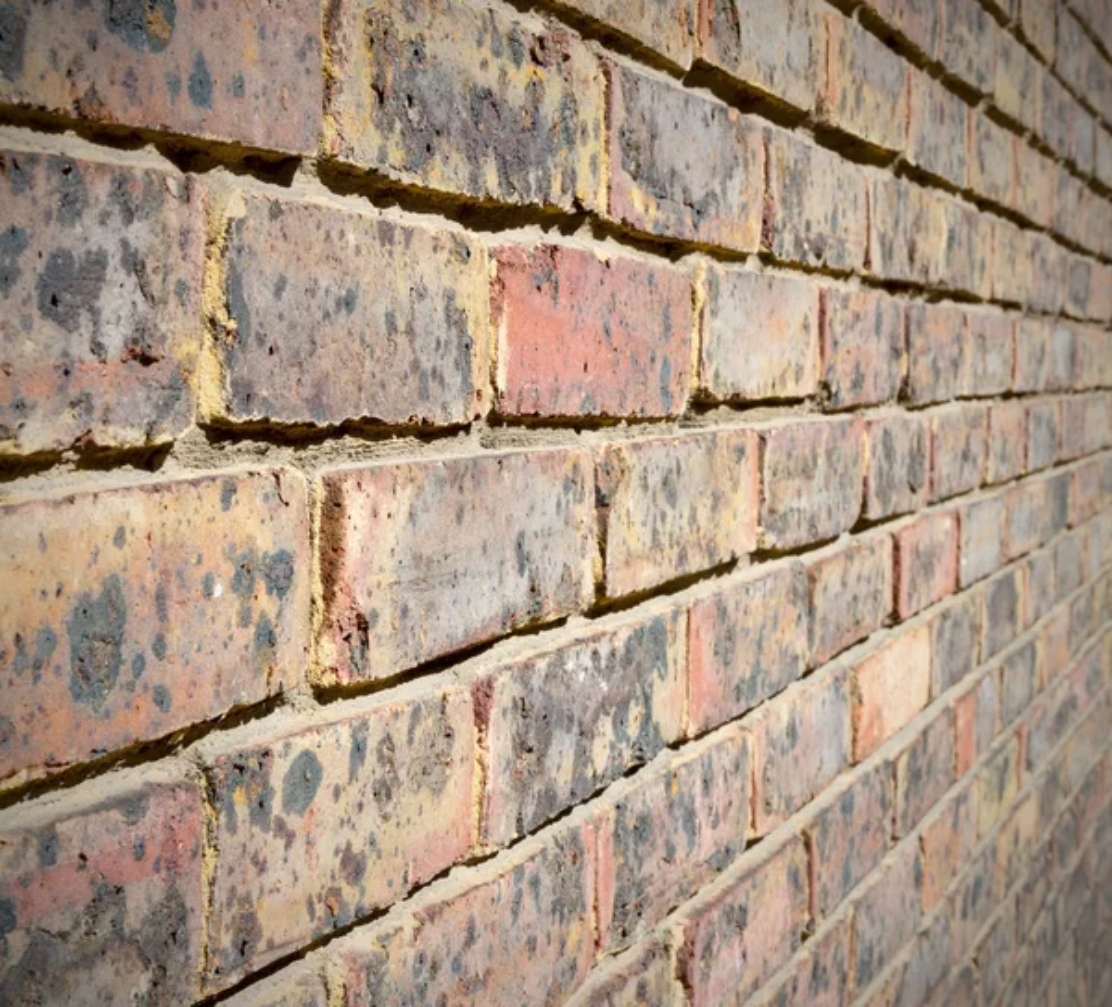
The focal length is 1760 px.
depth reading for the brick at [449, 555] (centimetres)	70.9
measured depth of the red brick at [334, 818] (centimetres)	66.1
